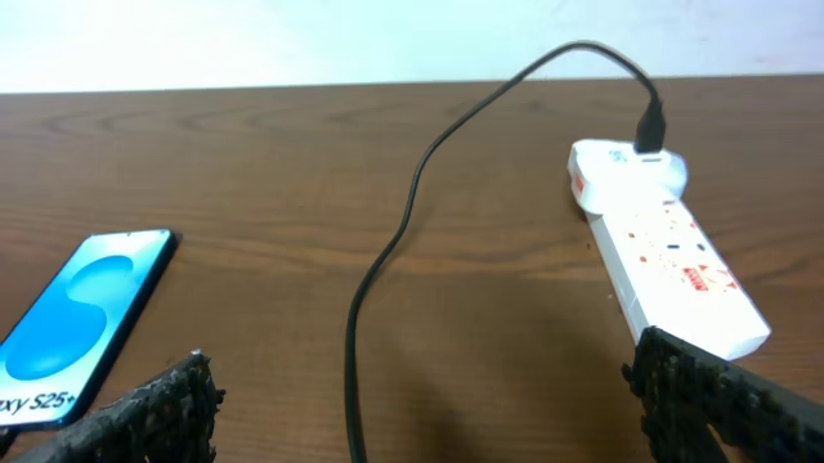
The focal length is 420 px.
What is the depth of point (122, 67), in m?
0.595
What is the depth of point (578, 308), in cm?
26.6
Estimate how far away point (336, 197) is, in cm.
37.5
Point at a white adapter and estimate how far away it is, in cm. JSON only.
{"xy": [679, 291], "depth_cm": 23.7}
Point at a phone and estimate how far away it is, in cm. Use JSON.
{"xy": [65, 341], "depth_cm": 26.2}
